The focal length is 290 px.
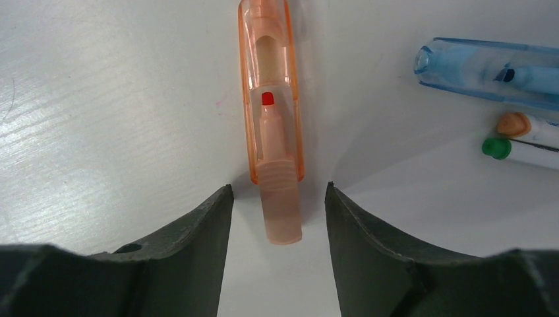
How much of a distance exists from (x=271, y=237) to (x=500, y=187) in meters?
0.129

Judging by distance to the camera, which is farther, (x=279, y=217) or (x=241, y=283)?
(x=241, y=283)

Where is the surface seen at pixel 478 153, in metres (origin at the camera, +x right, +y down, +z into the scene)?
(0.102, -0.003, 0.146)

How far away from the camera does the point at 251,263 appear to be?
170mm

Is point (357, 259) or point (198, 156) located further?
point (198, 156)

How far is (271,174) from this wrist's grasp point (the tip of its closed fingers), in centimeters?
1.6

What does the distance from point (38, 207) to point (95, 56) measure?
92 millimetres

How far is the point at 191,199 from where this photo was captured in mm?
152

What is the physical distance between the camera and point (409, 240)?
0.082 m

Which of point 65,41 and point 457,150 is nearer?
point 65,41

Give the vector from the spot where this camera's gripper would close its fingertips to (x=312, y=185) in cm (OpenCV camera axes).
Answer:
(1.8, -0.2, 0.1)

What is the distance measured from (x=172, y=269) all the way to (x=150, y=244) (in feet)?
0.044

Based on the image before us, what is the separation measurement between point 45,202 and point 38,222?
1.5 centimetres

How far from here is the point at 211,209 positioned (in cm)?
10.6

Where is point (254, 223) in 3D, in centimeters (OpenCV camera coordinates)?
(-1.5, 3.6, 15.9)

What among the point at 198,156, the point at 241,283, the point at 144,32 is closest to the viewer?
the point at 144,32

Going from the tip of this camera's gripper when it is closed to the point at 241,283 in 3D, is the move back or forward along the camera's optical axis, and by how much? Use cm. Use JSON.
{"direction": "forward", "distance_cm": 2.7}

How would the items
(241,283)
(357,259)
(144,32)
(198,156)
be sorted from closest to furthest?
(357,259), (144,32), (198,156), (241,283)

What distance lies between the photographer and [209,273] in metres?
0.099

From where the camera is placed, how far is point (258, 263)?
0.560 ft

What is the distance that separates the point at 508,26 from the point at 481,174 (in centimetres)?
7.2

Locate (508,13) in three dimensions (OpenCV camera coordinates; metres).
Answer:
(0.098, -0.062, 0.121)

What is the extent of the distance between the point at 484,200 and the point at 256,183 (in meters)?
0.127

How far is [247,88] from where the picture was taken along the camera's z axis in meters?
0.127

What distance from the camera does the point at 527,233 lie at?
16.8 cm

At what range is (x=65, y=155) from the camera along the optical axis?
0.462ft

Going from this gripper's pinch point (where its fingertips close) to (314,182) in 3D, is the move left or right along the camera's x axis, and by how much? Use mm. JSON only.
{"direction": "right", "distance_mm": 19}
